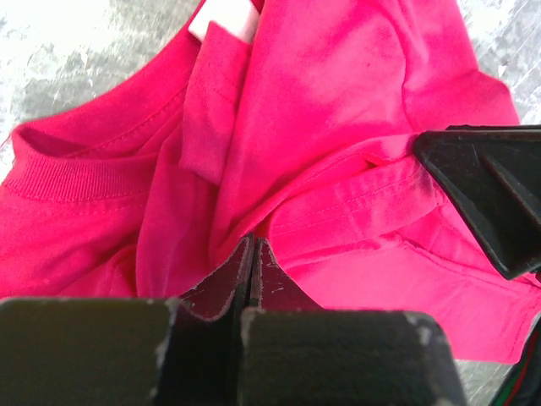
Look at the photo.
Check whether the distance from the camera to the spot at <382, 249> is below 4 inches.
no
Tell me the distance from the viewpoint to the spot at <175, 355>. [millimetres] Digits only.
37
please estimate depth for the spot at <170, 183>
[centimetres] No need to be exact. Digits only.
14
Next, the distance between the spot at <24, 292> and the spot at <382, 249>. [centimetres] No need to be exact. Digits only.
19
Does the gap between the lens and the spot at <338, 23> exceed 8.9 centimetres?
yes
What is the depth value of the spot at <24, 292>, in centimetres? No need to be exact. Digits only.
13
